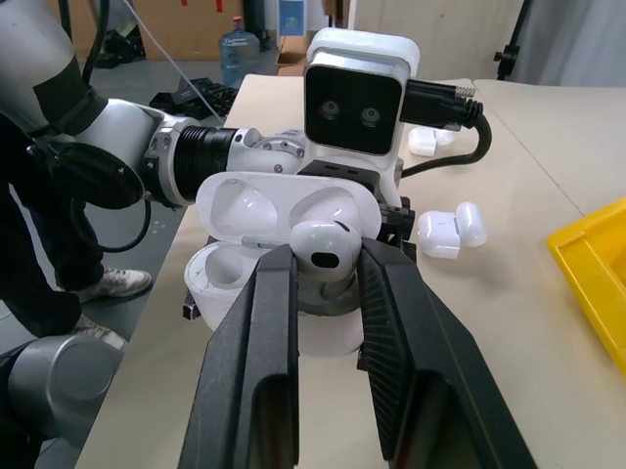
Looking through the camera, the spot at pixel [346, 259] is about 3.7 inches away.
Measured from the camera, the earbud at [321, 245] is 3.7 inches away.
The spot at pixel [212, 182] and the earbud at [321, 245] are 1.8 inches apart.
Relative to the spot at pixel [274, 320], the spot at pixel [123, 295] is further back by 41.9 inches.
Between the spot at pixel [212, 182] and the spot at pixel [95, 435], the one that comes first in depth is the spot at pixel [212, 182].
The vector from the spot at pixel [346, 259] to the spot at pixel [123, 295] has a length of 46.6 inches.
